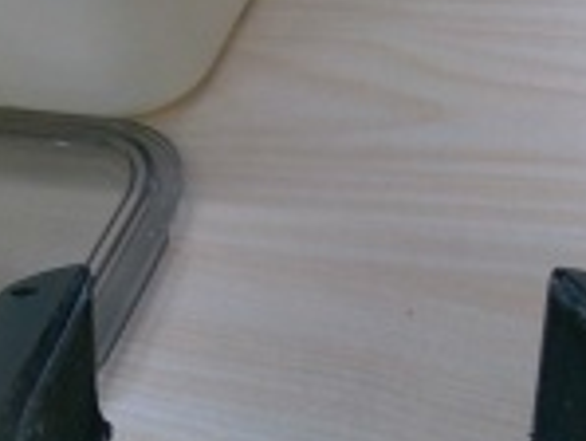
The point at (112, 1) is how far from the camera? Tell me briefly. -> It's 20.8 centimetres away.
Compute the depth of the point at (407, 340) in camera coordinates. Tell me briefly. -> Looks like 17.8 centimetres.
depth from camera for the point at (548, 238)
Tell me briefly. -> Somewhere near 19.0 centimetres.
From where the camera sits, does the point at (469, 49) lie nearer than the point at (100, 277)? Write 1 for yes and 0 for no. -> 0
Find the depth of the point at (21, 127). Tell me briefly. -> Depth: 24.4 centimetres.
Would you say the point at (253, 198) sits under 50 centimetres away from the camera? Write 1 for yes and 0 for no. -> 1
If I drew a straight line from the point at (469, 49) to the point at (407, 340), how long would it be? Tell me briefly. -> About 9.7 centimetres.
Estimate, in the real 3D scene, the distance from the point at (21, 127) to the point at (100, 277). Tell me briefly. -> Close to 6.6 centimetres.
